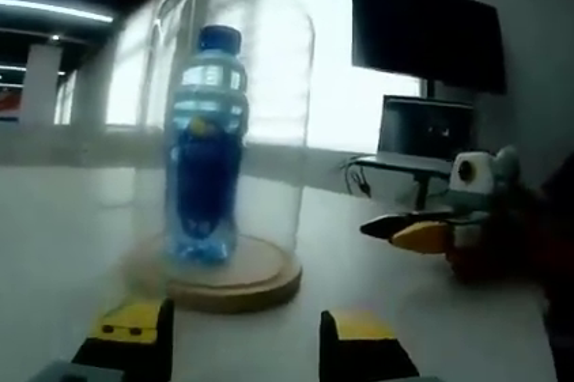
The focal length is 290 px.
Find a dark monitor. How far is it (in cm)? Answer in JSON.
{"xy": [412, 30], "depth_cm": 79.9}
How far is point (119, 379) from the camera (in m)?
0.057
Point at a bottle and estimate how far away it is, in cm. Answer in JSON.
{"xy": [207, 117], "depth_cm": 22.2}
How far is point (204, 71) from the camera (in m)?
0.219
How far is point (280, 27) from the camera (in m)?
0.233
